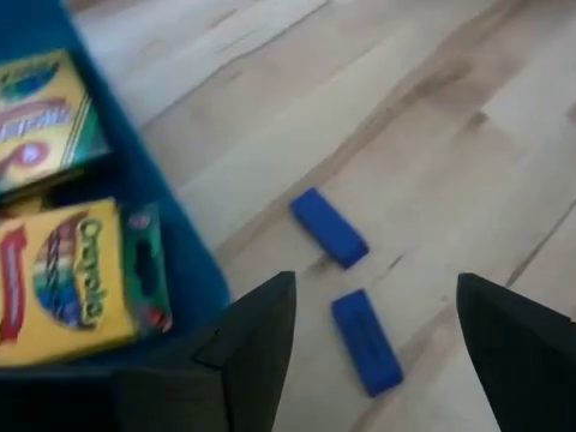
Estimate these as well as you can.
Q1. On screen, relative to the yellow crayon box at x=28, y=130, is the blue tray at x=6, y=29 up or down?
A1. up

Q2. From the camera's view, does the gripper sit left or right of the blue tray at x=6, y=29?
A2. right

Q3. Looking at the image, are the gripper's fingertips to the left or to the right of the yellow crayon box at x=28, y=130?
A3. right

